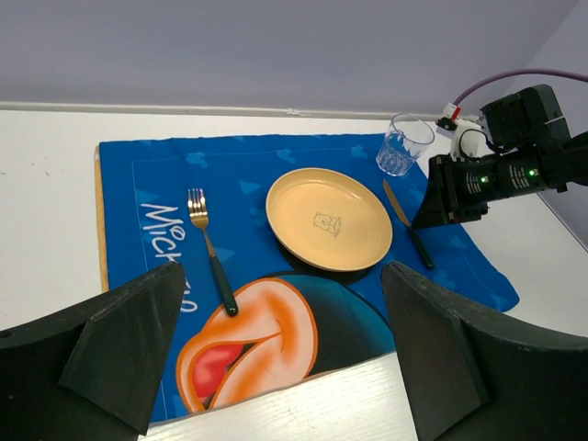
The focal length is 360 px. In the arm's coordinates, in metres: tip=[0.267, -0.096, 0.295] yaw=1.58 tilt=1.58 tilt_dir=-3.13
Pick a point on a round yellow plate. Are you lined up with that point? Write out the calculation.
Round yellow plate: at (332, 222)
Going straight down, the gripper lands at: (222, 415)
Offset right in the picture ≈ 0.134 m
Offset up in the picture ≈ 0.278 m
Picture right, in the arm's axes = (cos(yaw), sin(yaw)) = (cos(1.58), sin(1.58)) = (-0.009, 1.000)
Picture up, in the arm's axes = (-sin(yaw), cos(yaw)) = (-1.000, -0.009)
Move = offset right · picture right + offset up · picture up = 0.134 · (-0.009, 1.000) + 0.278 · (-1.000, -0.009) = (-0.279, 0.131) m
Goal = tip + move = (0.267, -0.096) + (-0.279, 0.131) = (-0.012, 0.035) m
Length of the move = √((-0.279)² + 0.131²) = 0.308 m
Lined up (within 0.02 m)? 0.308 ≥ 0.02, so no
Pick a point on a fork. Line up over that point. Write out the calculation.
Fork: at (197, 202)
Going straight down, the gripper lands at: (222, 415)
Offset right in the picture ≈ -0.072 m
Offset up in the picture ≈ 0.269 m
Picture right, in the arm's axes = (cos(yaw), sin(yaw)) = (cos(1.58), sin(1.58)) = (-0.009, 1.000)
Picture up, in the arm's axes = (-sin(yaw), cos(yaw)) = (-1.000, -0.009)
Move = offset right · picture right + offset up · picture up = -0.072 · (-0.009, 1.000) + 0.269 · (-1.000, -0.009) = (-0.268, -0.074) m
Goal = tip + move = (0.267, -0.096) + (-0.268, -0.074) = (-0.001, -0.170) m
Length of the move = √((-0.268)² + (-0.074)²) = 0.278 m
Lined up already (within 0.02 m)? 0.278 ≥ 0.02, so no
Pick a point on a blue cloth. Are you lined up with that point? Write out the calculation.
Blue cloth: at (148, 175)
Going straight down, the gripper lands at: (222, 415)
Offset right in the picture ≈ -0.149 m
Offset up in the picture ≈ 0.309 m
Picture right, in the arm's axes = (cos(yaw), sin(yaw)) = (cos(1.58), sin(1.58)) = (-0.009, 1.000)
Picture up, in the arm's axes = (-sin(yaw), cos(yaw)) = (-1.000, -0.009)
Move = offset right · picture right + offset up · picture up = -0.149 · (-0.009, 1.000) + 0.309 · (-1.000, -0.009) = (-0.308, -0.152) m
Goal = tip + move = (0.267, -0.096) + (-0.308, -0.152) = (-0.041, -0.248) m
Length of the move = √((-0.308)² + (-0.152)²) = 0.343 m
Lined up (within 0.02 m)? 0.343 ≥ 0.02, so no
